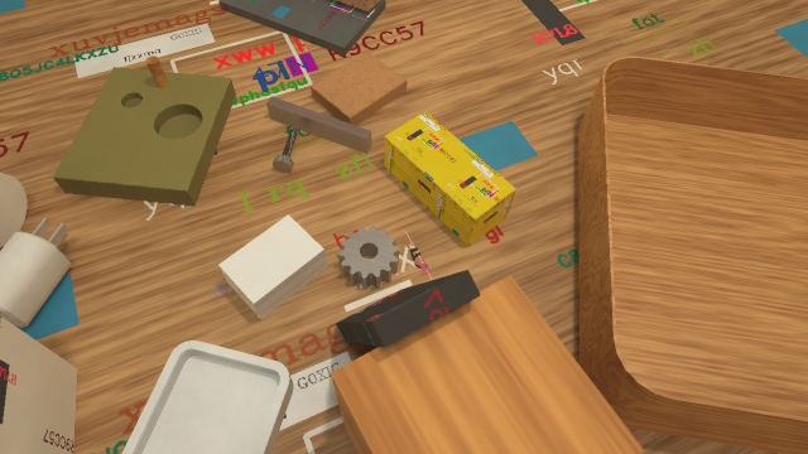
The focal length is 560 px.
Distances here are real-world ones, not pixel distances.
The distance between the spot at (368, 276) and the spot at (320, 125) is 13.5 cm.
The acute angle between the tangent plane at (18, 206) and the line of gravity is 0 degrees.
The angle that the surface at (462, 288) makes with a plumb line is 65 degrees.
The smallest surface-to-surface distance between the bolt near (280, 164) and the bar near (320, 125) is 0.7 cm.
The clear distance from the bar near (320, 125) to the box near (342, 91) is 0.9 cm.
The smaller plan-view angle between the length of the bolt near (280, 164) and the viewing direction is 6 degrees.
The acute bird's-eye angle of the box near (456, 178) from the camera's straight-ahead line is 43 degrees.
